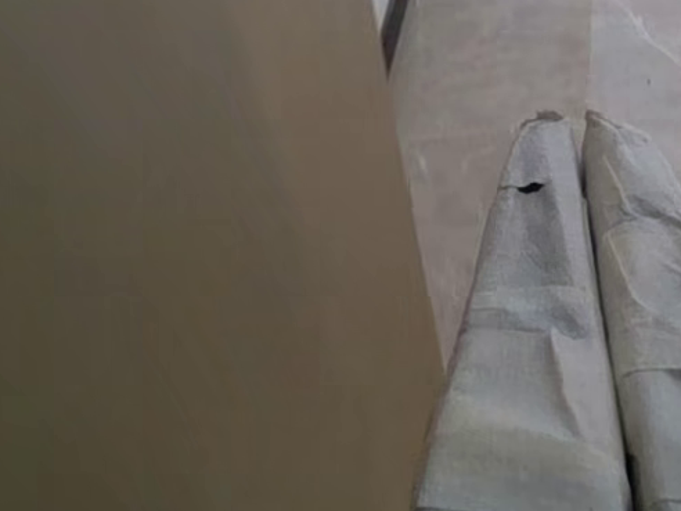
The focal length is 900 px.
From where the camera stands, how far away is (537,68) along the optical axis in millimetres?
1140

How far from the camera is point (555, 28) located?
118.4 cm

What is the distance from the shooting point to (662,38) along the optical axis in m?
1.138

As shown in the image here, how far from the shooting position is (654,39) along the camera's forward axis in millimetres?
1141

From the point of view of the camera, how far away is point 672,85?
1081mm

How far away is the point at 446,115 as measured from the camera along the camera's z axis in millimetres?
1118

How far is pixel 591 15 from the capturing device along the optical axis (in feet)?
3.900
